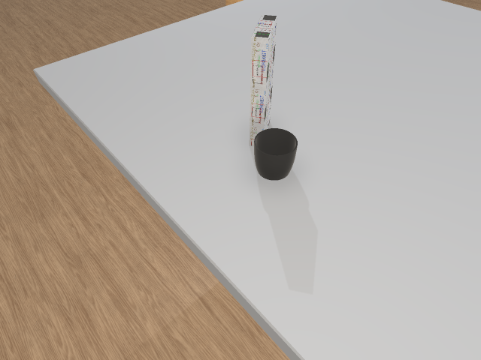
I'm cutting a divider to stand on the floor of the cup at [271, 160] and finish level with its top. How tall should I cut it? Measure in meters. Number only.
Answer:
0.04
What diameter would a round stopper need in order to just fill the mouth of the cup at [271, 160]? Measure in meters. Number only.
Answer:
0.05
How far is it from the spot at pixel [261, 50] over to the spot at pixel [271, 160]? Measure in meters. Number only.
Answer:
0.13
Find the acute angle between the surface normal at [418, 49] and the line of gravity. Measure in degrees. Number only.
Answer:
0
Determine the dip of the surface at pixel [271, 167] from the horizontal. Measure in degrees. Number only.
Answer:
86
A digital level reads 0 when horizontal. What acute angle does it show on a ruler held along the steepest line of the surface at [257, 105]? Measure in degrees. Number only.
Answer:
90
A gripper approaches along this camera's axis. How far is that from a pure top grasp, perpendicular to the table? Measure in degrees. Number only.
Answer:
43
